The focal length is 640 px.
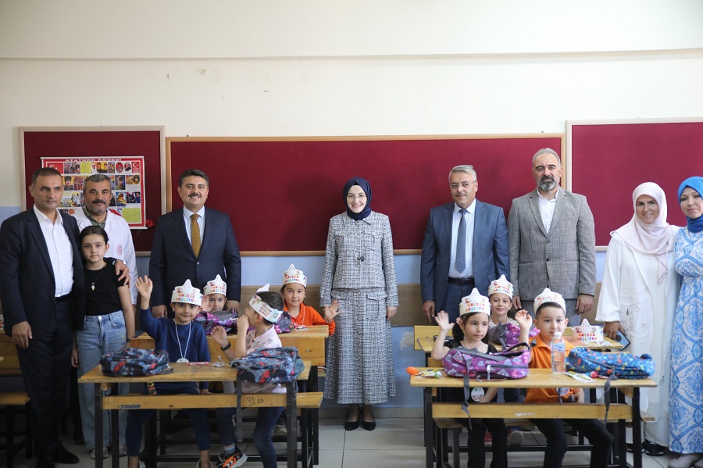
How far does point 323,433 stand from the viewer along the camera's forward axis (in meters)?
4.82

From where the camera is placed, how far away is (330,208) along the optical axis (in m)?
5.27

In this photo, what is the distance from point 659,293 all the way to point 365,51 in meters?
2.86

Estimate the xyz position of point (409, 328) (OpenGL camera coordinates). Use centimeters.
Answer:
(48, -79, -528)

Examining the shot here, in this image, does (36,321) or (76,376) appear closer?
(36,321)

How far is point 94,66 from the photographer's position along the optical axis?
5215 millimetres

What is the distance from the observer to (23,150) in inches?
204

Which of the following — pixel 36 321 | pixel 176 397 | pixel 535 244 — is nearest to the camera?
pixel 176 397

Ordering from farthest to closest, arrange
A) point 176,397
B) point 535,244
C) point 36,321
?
point 535,244
point 36,321
point 176,397

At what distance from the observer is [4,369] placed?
4.41 m

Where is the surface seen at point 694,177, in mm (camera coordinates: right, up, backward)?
(2189, 359, -4051)

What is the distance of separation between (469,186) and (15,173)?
3.67 meters

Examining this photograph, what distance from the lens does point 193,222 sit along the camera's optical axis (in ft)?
16.0

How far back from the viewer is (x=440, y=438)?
368 cm

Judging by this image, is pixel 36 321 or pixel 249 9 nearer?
pixel 36 321

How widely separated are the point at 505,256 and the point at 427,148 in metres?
1.11

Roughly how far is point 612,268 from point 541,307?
38.7 inches

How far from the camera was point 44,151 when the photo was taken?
520 centimetres

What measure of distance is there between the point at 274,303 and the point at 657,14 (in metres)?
3.92

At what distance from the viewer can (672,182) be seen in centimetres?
519

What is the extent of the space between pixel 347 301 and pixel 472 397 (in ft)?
4.80

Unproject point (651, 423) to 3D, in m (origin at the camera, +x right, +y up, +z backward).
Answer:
(2.03, -1.28, -4.30)
